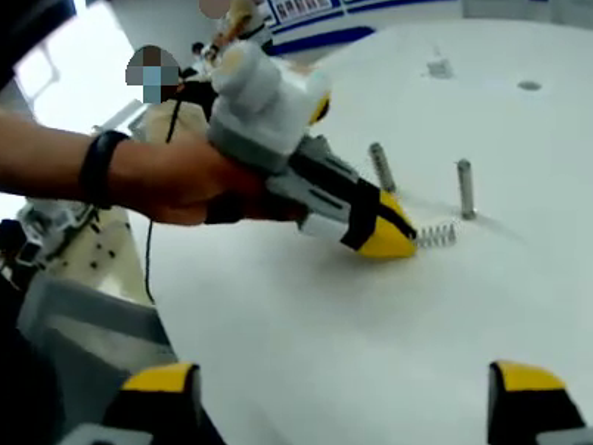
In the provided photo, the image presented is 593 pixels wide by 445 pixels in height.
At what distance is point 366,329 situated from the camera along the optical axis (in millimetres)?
217

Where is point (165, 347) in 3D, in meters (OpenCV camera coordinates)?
(-0.167, 0.152, 0.341)

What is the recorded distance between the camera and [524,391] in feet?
0.22

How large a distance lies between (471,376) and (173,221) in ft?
0.78

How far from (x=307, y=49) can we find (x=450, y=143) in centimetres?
345.9

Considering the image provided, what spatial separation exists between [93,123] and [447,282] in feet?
14.86

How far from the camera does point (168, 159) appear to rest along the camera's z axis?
0.664ft

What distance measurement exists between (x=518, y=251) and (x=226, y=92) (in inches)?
9.40

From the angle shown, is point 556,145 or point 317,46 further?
point 317,46

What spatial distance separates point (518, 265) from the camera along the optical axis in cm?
19.0

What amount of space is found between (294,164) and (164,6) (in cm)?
472.3

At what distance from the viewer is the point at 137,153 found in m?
0.21

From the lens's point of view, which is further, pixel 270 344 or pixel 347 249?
pixel 347 249

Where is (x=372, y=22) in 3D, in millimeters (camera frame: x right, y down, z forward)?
(612, -1803, 2307)

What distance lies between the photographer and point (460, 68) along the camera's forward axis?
47.7 cm

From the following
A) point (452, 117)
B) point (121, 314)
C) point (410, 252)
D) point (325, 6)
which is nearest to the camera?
point (410, 252)

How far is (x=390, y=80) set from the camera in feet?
1.79

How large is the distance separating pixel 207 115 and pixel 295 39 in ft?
9.12

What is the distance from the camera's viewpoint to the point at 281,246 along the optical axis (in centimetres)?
32.6

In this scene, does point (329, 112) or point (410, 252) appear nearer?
point (410, 252)

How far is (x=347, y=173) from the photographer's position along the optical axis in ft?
0.82

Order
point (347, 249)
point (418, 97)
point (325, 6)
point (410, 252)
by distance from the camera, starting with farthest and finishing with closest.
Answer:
point (325, 6) → point (418, 97) → point (347, 249) → point (410, 252)

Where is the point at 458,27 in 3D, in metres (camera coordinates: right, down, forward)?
(0.474, -0.616, 0.725)
